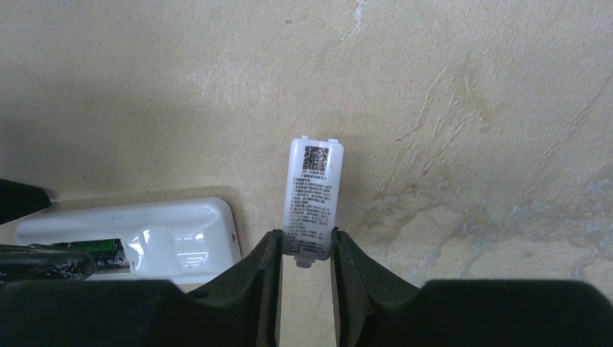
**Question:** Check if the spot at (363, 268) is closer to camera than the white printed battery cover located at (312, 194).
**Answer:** yes

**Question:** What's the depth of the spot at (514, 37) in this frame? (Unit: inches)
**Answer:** ~5.6 inches

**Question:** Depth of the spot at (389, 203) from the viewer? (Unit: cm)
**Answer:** ~17.0 centimeters

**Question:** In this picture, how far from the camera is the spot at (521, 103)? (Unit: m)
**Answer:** ~0.150 meters

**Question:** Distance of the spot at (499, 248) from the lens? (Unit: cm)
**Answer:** ~16.9 centimeters

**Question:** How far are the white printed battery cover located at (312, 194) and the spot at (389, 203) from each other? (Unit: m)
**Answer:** ~0.050 meters

